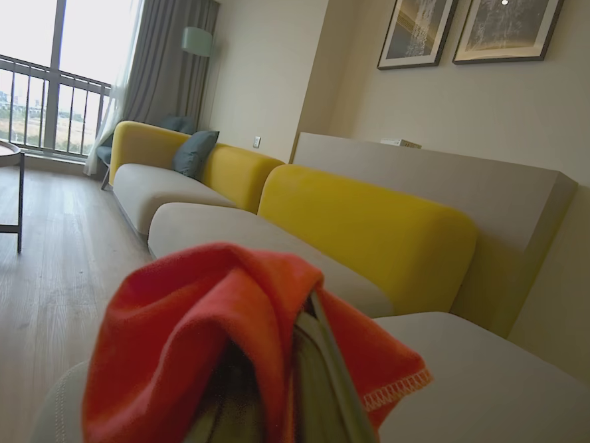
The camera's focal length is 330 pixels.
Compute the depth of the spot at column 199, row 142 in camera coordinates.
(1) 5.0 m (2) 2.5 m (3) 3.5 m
2
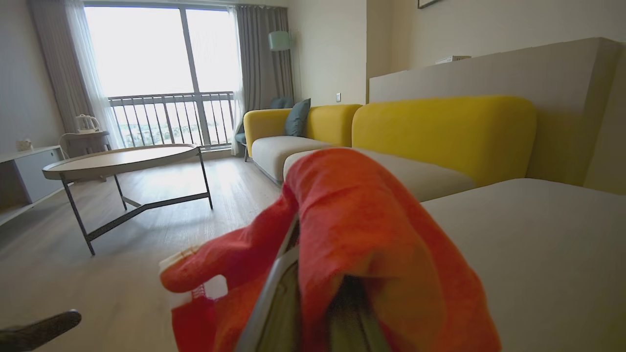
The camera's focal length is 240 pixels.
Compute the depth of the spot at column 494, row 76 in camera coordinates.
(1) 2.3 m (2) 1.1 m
2
